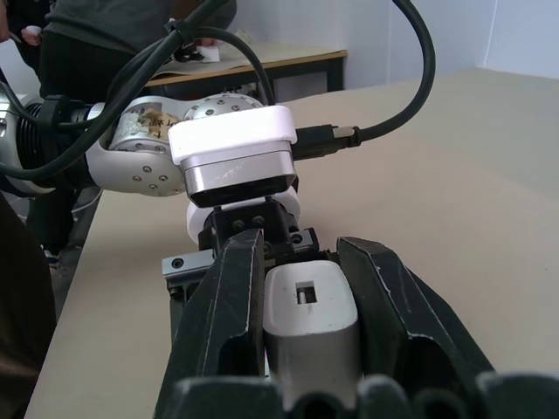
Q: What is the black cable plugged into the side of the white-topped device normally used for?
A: Carrying power or data
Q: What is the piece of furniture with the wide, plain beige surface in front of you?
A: Table
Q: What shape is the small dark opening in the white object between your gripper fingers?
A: Roughly rectangular
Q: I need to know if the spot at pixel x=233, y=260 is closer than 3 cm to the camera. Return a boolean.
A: False
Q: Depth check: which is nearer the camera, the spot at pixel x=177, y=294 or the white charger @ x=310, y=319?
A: The white charger @ x=310, y=319.
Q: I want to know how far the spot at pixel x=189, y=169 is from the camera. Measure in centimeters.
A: About 12.8 cm.
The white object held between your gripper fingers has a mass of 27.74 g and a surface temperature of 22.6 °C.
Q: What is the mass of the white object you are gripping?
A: 27.74 g
